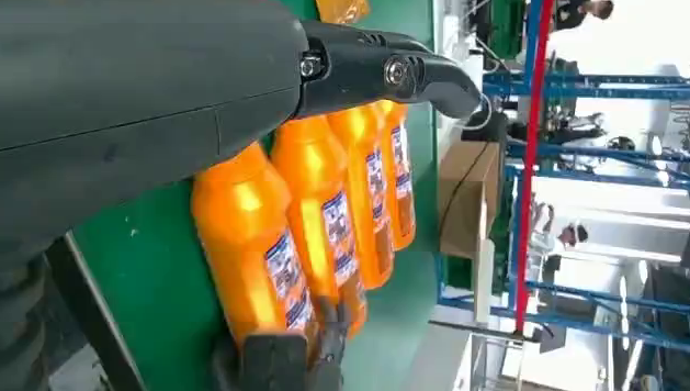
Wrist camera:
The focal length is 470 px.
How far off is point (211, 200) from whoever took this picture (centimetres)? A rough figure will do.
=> 35 centimetres
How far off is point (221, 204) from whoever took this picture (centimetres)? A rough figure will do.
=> 35 centimetres
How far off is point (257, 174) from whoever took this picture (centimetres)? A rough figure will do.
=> 36 centimetres
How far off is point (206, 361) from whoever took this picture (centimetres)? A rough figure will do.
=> 40 centimetres
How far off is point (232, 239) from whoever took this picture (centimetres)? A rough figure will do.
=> 35 centimetres
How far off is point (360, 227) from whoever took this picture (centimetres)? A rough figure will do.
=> 56 centimetres
